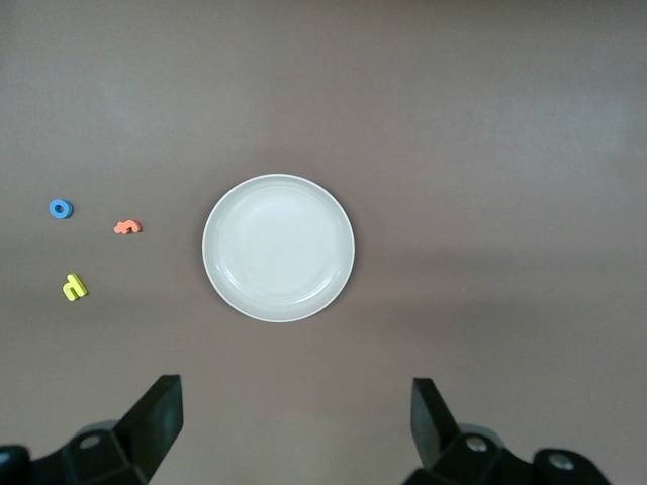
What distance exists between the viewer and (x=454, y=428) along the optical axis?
0.378 ft

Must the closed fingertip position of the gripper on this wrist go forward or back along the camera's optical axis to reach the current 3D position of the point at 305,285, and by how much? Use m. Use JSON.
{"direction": "forward", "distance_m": 0.384}

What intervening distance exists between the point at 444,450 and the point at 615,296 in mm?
610

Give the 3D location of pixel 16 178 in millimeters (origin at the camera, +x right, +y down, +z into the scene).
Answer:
(-404, -86, 506)

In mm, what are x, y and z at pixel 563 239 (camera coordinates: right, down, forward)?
(339, -6, 555)

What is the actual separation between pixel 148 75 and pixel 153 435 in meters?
0.488

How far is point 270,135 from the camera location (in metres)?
0.511

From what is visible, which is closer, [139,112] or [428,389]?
[428,389]

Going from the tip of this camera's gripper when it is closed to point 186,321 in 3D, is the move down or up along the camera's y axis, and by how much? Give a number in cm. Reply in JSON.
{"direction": "down", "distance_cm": 5.1}

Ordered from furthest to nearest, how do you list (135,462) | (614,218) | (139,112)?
(614,218) → (139,112) → (135,462)

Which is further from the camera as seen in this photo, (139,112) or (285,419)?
(285,419)

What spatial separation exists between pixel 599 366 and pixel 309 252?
1.578ft

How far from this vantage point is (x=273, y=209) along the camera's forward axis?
52.5 centimetres

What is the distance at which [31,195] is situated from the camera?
1.678 feet

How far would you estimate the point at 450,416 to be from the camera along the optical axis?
119 mm

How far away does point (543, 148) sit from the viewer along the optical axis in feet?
1.735

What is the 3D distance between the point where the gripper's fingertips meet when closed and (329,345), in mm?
415

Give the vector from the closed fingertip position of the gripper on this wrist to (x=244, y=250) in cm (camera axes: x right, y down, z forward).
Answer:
(-10.1, -5.2, 37.0)

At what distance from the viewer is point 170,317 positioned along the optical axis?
1.810 ft

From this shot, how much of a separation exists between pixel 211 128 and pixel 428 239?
0.327 metres

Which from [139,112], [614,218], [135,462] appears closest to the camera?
[135,462]

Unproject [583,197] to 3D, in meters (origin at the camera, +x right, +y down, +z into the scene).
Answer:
(0.362, -0.066, 0.544)

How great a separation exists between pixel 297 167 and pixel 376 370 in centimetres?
31.7

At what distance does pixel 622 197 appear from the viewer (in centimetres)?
54.7

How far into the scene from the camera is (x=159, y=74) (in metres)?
0.490

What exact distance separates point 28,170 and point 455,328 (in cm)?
62.2

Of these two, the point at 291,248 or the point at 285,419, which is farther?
the point at 285,419
